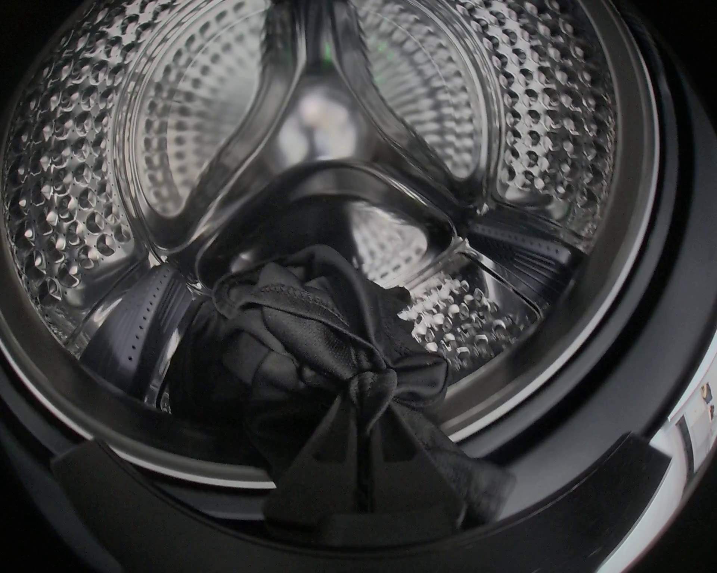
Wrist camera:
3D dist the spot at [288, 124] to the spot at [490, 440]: 27.5 cm
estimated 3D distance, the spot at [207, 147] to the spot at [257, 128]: 5.9 cm
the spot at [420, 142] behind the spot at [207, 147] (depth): 5.2 cm
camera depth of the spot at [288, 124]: 13.7 cm
